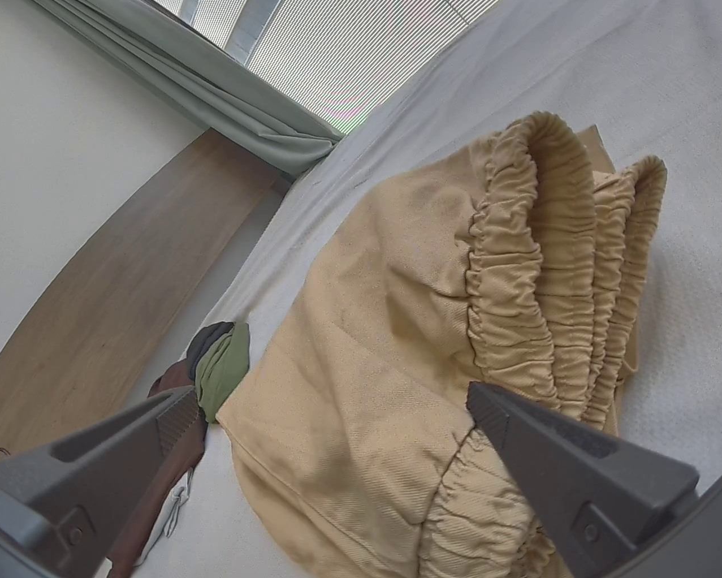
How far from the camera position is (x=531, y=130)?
0.250 ft

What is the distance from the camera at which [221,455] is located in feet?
0.906

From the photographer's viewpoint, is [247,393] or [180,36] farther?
[180,36]

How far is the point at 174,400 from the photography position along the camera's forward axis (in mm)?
76

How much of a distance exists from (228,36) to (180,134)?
473 millimetres

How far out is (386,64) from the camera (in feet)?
2.754

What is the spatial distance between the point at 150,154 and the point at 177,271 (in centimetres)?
54.1

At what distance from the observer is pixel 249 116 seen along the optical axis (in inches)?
38.02

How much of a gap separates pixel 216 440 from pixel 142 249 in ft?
2.623

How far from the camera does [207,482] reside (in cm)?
26.1

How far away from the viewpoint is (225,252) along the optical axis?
1.003m

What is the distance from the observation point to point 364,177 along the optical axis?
1.470 feet

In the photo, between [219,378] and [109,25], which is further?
[109,25]

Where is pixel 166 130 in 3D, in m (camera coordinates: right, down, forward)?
(-0.839, -0.664, 0.980)

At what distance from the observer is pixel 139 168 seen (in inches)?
34.80

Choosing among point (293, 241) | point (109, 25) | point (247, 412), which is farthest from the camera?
point (109, 25)

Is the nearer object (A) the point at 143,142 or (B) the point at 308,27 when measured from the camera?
(B) the point at 308,27

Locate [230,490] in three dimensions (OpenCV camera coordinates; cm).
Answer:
(-10.9, 18.2, 22.2)

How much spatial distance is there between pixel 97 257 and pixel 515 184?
107.9 centimetres

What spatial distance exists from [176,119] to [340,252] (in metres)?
1.349

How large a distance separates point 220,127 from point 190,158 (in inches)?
6.99

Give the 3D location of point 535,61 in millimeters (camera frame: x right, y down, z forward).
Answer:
(189, -225, 224)

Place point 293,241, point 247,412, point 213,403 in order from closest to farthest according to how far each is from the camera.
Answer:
point 247,412 → point 213,403 → point 293,241
